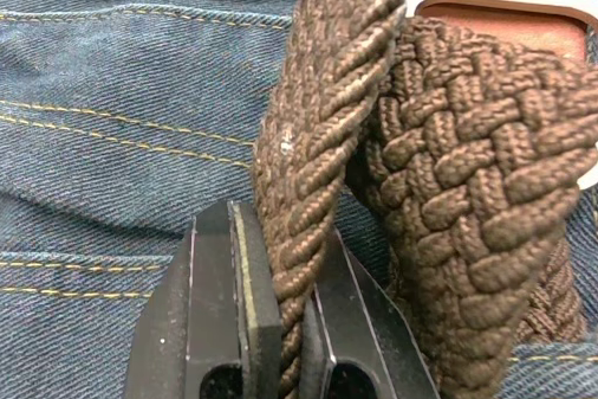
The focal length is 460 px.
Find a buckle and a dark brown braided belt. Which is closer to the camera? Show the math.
Buckle: at (593, 12), depth ≈ 9.1 cm
Dark brown braided belt: at (470, 152), depth ≈ 6.0 cm
Compare the depths: 6.0 < 9.1
Closer to the camera: dark brown braided belt
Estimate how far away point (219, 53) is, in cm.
11.9
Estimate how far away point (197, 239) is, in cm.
7.4
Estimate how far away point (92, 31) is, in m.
0.129
